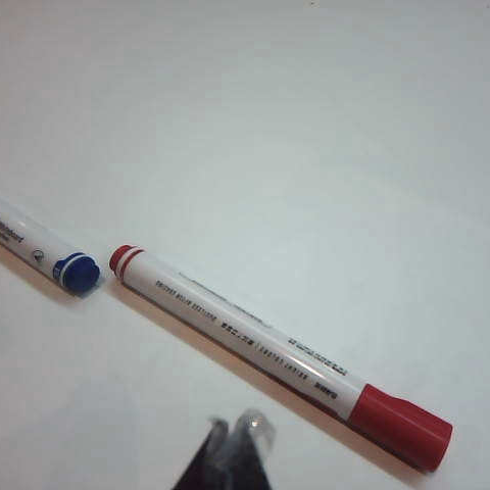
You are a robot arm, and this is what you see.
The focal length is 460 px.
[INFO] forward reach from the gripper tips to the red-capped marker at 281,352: 61 mm
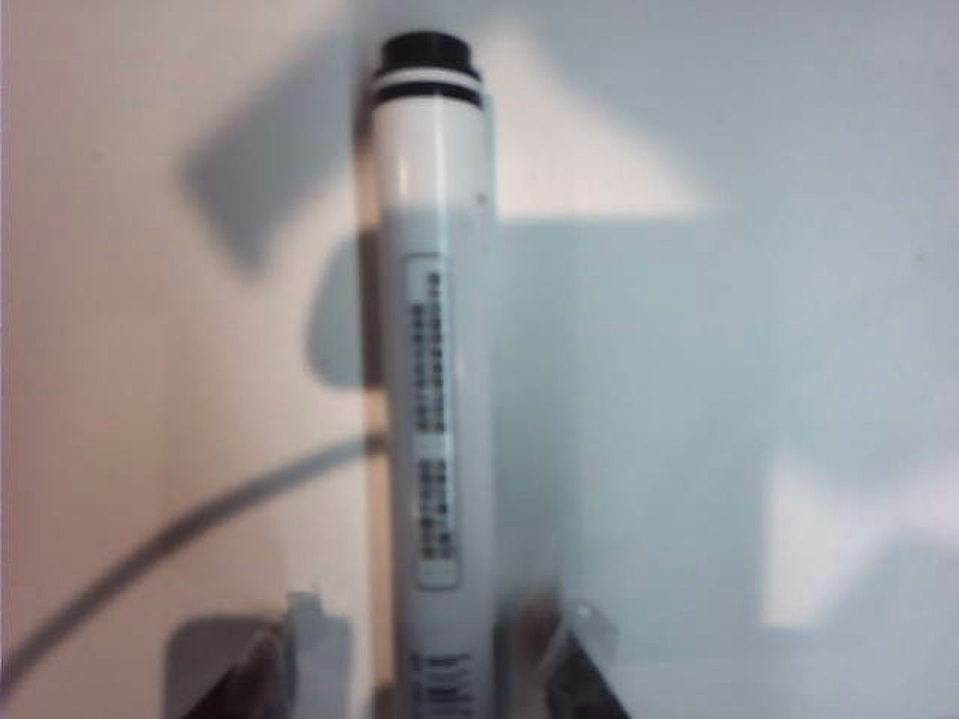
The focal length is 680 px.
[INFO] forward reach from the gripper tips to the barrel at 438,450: 7 mm
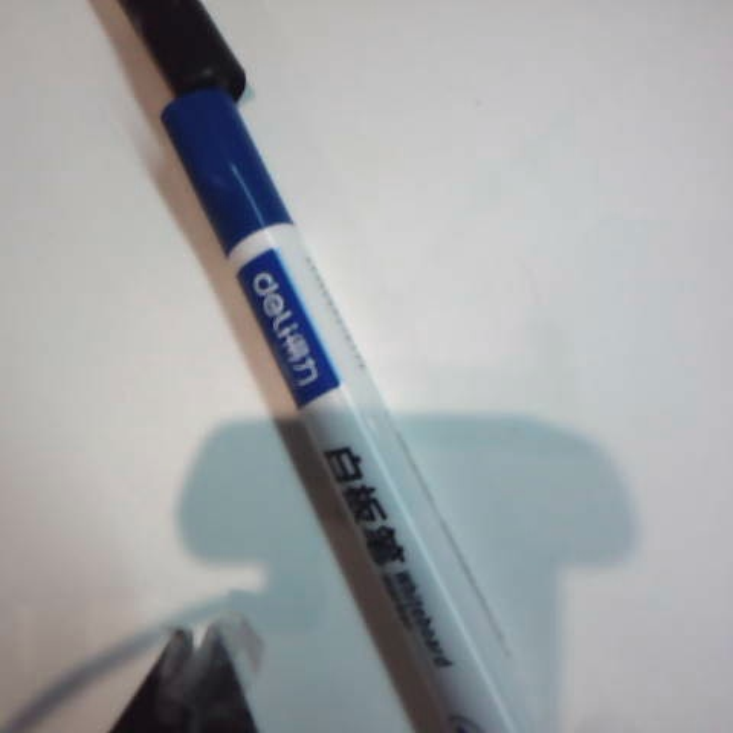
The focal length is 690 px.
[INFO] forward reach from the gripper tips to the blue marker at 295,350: 46 mm
